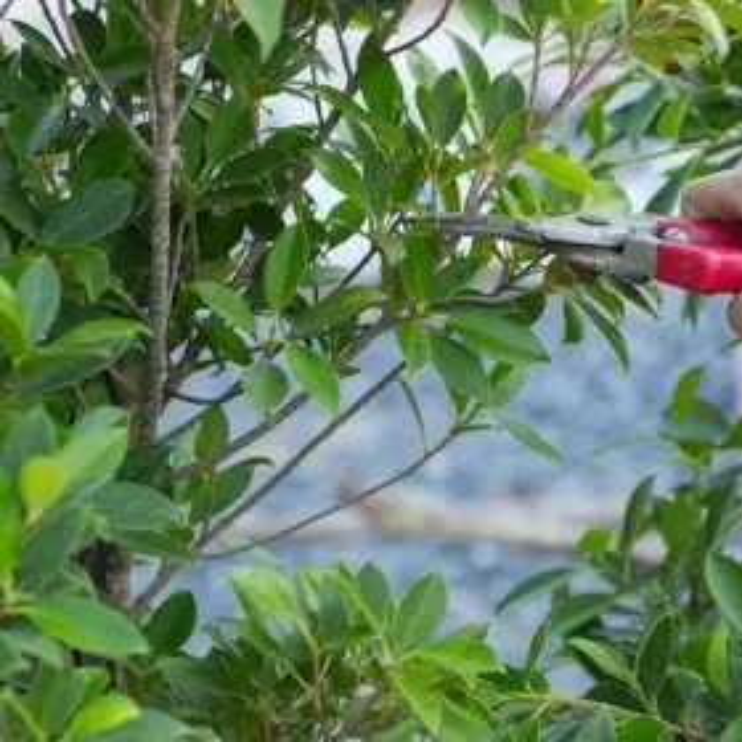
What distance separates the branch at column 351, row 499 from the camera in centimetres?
145 centimetres
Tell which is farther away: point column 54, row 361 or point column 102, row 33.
Point column 102, row 33
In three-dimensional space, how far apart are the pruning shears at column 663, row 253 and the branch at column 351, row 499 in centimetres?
24 centimetres
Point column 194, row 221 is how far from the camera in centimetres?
127 centimetres
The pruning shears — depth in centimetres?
128 centimetres
